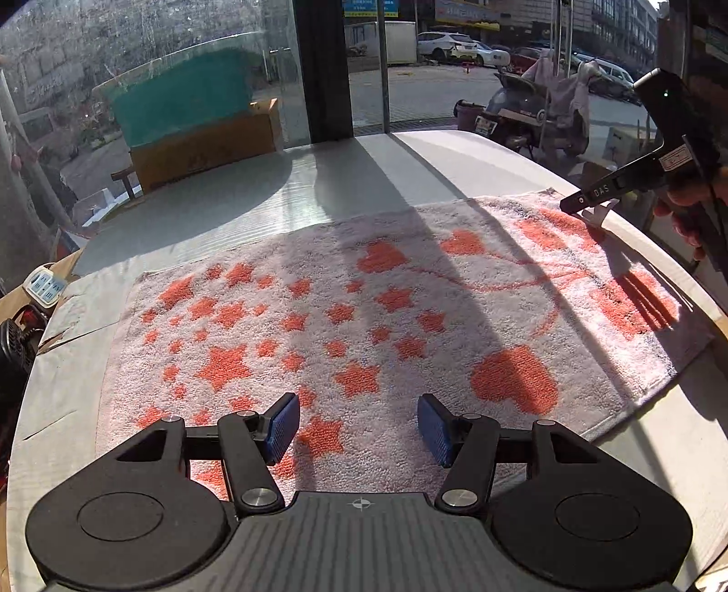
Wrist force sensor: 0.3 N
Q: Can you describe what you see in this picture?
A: I see a pink towel with orange-red shapes on a sunlit white table, a black gripper in the foreground, another handheld gripper at the right, and a street with parked cars and a scooter beyond the glass.
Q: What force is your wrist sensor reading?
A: My wrist force sensor reads 0.3 N.
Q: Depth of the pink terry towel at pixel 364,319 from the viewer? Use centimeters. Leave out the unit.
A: 22.3
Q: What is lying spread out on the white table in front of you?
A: A pink towel with orange-red stars and hearts is spread out on the table.
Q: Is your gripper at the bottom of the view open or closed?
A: It is open, with a clear gap between its two fingers.
